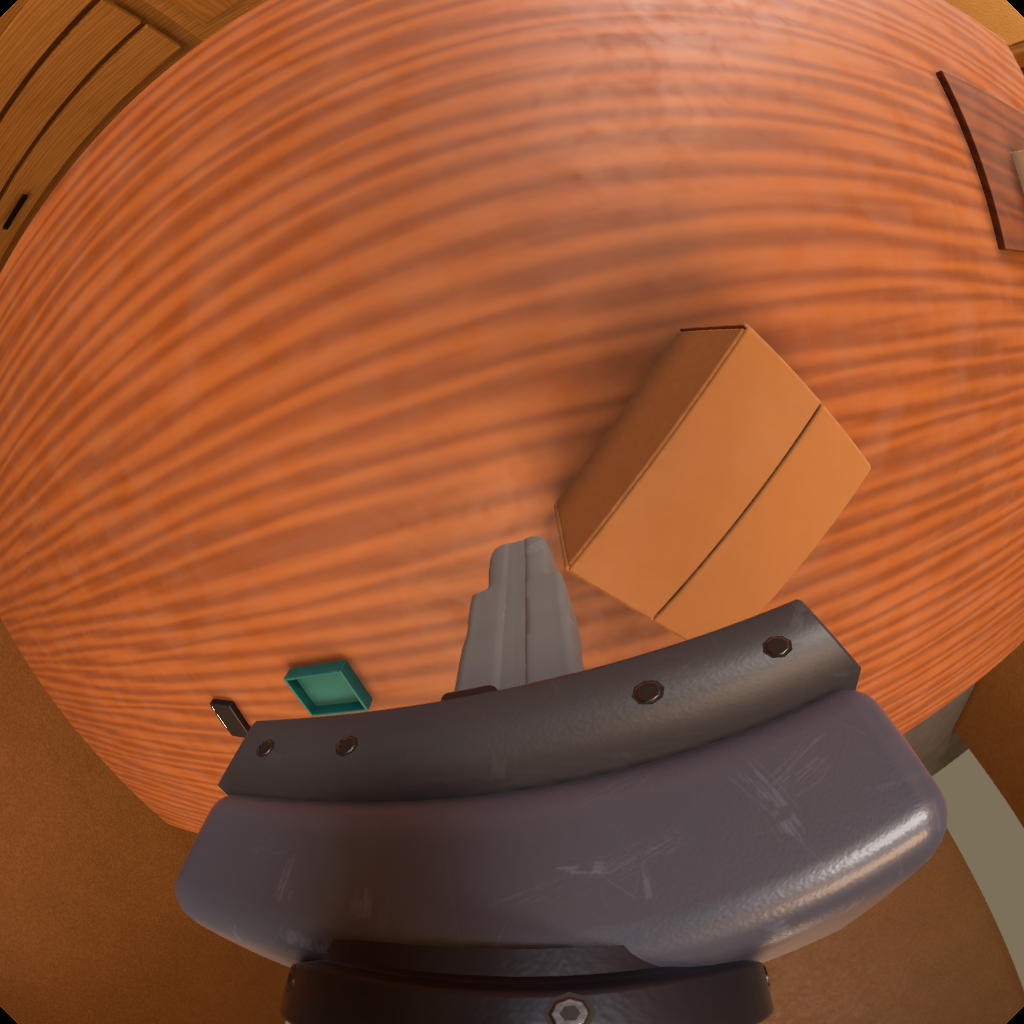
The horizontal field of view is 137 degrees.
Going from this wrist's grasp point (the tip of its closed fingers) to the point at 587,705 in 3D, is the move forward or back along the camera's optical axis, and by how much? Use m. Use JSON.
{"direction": "back", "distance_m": 0.097}

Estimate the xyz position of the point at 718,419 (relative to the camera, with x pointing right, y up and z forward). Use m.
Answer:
(0.088, 0.040, 0.166)

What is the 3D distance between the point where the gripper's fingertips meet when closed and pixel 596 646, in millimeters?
195

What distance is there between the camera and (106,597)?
33.2cm

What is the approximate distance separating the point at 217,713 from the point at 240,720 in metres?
0.032

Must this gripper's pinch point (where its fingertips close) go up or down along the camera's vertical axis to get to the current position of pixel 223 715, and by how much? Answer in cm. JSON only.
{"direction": "down", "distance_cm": 21.0}

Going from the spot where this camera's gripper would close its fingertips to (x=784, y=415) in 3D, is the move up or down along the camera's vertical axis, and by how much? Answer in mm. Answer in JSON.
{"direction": "up", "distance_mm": 63}

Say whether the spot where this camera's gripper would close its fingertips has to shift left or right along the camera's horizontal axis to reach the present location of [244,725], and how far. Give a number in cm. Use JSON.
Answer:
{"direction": "left", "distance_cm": 30.5}

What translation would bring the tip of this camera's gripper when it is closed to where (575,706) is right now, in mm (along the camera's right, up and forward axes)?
(4, -10, -97)

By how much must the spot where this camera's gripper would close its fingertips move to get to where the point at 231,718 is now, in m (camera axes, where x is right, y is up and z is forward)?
(-0.318, -0.211, 0.214)

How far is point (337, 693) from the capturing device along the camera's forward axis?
34.5 centimetres

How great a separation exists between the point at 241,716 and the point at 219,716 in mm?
32

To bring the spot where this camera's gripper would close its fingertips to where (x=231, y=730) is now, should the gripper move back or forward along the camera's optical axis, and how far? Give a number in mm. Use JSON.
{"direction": "forward", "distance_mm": 223}

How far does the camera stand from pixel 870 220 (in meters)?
0.185

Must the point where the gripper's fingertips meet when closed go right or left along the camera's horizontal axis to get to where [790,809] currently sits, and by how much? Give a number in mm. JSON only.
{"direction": "right", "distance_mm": 24}

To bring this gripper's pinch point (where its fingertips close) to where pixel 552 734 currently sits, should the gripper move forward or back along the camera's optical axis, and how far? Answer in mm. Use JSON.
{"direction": "back", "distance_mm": 100}

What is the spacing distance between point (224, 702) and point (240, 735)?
0.051 metres

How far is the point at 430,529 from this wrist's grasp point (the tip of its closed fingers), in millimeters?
143

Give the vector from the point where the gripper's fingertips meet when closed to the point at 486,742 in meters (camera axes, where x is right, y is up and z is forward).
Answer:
(-0.009, -0.015, -0.098)

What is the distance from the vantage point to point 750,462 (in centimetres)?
17.3
